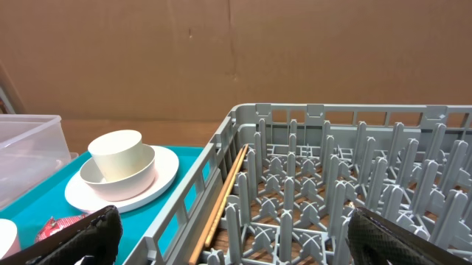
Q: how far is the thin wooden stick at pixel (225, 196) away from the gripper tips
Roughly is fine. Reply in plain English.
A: Something like 10 in.
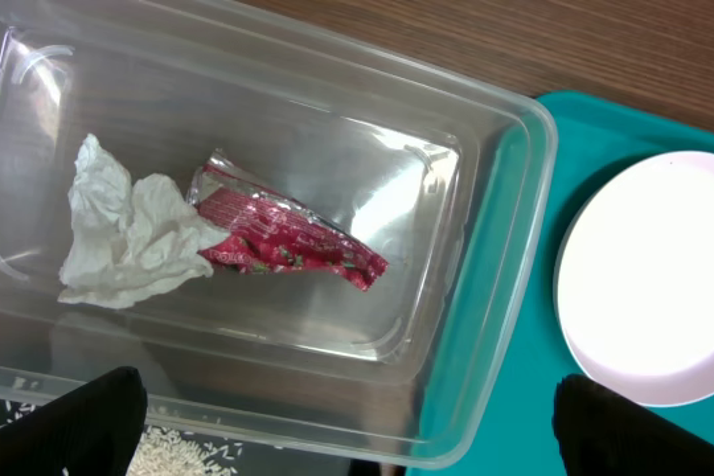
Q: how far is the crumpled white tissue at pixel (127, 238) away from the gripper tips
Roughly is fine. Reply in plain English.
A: Something like 8 in.
